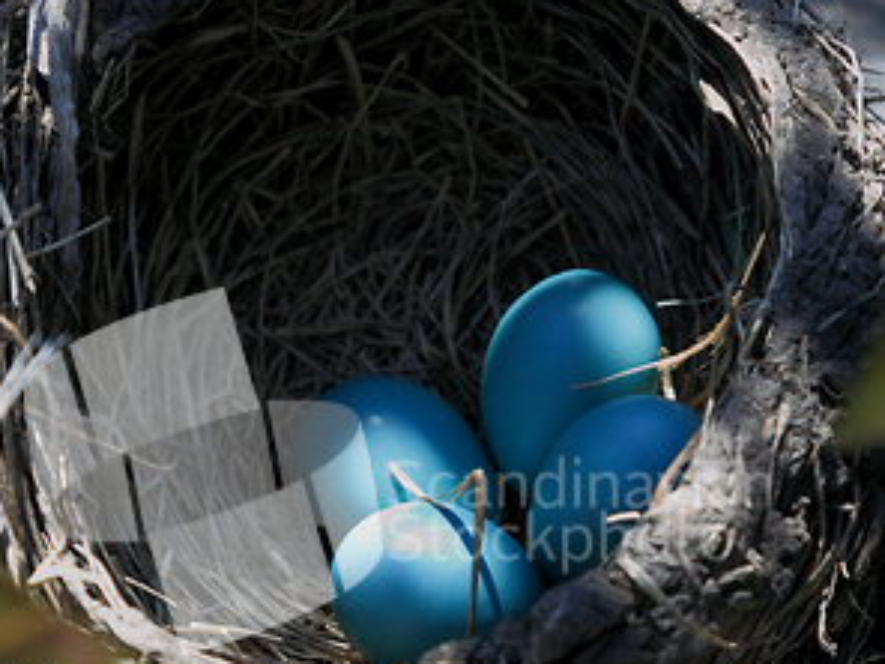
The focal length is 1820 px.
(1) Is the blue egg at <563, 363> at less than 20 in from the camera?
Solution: yes
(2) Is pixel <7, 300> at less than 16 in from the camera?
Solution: yes
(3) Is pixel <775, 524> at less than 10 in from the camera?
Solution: yes
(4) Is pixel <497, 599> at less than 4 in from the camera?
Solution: no
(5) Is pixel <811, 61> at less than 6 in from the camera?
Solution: no
